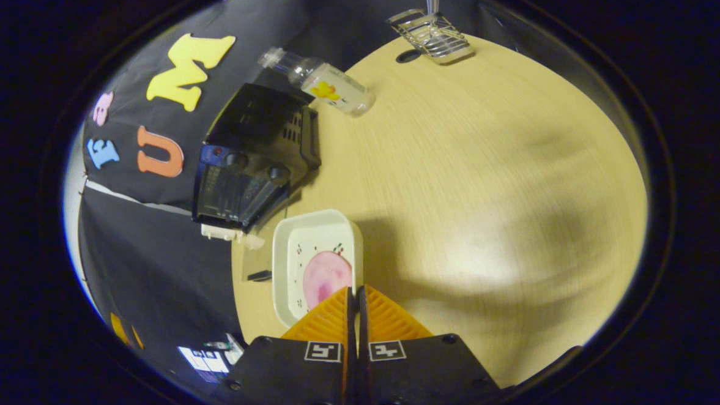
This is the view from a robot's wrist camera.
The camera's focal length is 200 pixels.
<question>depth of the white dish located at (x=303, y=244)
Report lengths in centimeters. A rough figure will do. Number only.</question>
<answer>21</answer>
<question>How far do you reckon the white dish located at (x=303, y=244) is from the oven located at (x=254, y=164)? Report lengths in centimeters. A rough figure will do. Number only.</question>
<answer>16</answer>
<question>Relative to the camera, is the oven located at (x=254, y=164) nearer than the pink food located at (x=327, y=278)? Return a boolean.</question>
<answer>False</answer>
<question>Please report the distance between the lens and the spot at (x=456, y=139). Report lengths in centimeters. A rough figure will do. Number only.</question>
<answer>17</answer>
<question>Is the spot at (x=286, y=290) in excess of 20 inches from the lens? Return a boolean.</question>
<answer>False</answer>
